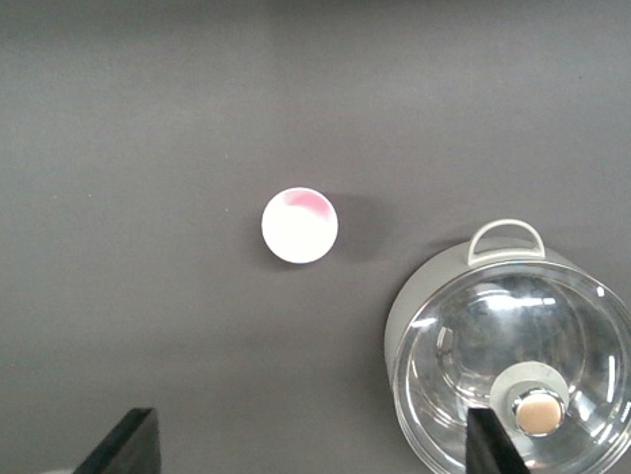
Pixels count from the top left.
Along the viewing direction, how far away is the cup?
Roughly 586 millimeters.
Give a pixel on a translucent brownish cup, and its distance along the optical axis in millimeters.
I don't see a translucent brownish cup.
